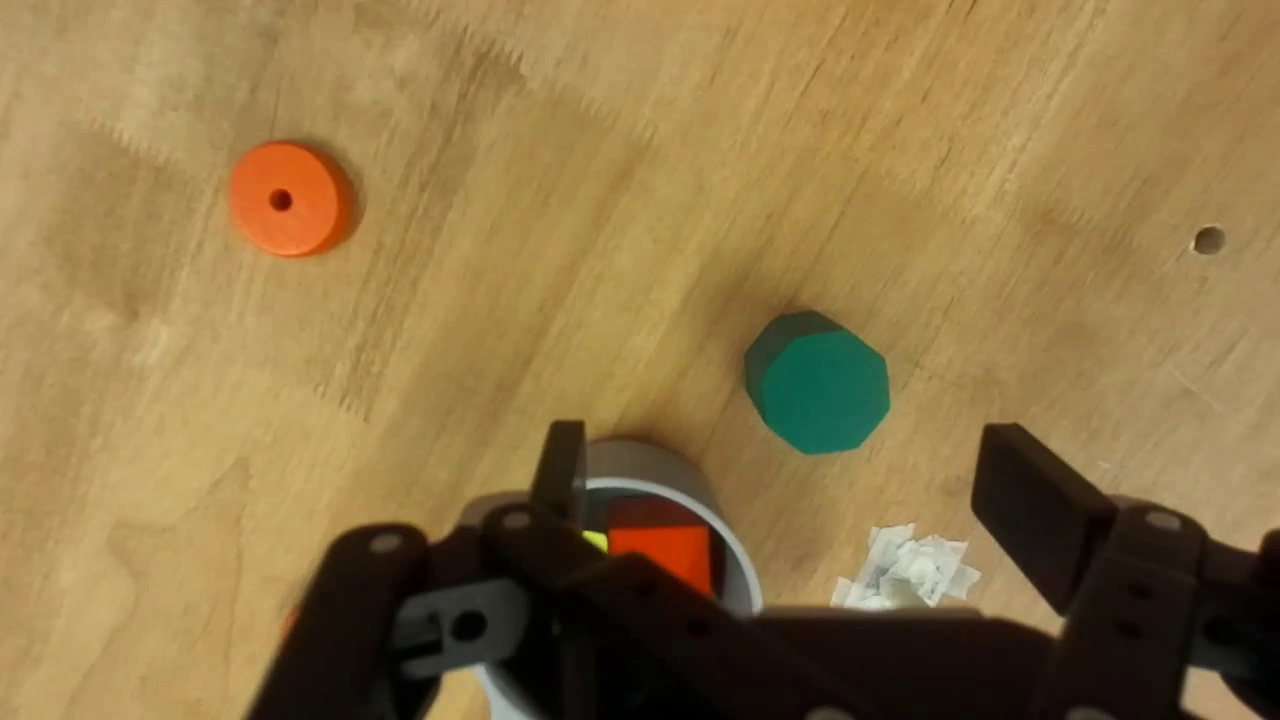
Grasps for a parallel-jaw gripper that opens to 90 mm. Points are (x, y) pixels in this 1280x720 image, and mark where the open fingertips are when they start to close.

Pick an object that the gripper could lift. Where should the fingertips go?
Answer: [[291, 110], [303, 285]]

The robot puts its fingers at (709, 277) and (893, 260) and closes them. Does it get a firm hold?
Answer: No

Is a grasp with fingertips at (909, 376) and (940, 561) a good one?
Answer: No

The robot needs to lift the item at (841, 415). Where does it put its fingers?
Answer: [[737, 429], [876, 309]]

